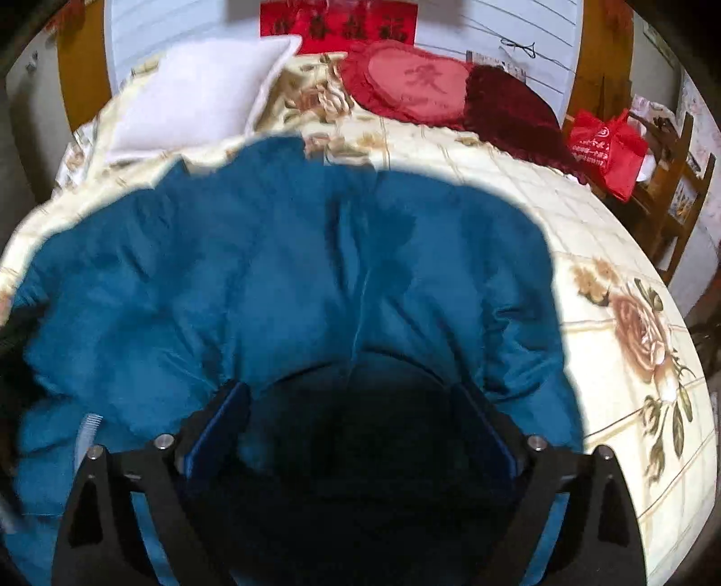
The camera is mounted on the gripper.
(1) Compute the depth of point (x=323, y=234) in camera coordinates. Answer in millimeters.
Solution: 128
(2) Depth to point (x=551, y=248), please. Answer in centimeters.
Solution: 24
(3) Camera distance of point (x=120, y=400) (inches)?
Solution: 4
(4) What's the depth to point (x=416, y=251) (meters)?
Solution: 0.12
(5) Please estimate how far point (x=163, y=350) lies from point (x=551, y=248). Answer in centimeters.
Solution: 36
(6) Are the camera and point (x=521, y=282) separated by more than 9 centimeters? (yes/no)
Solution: yes
